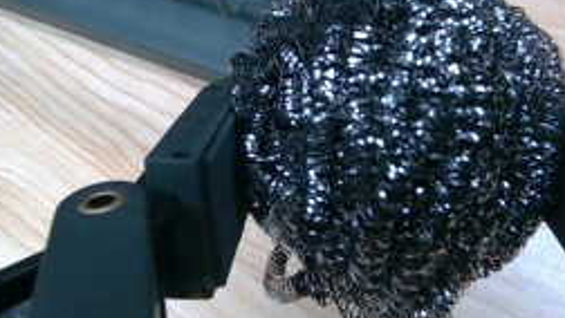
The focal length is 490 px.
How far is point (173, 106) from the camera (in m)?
0.23
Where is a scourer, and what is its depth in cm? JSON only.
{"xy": [400, 90], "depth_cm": 7.1}
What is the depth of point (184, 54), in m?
0.23
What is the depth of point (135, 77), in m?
0.24
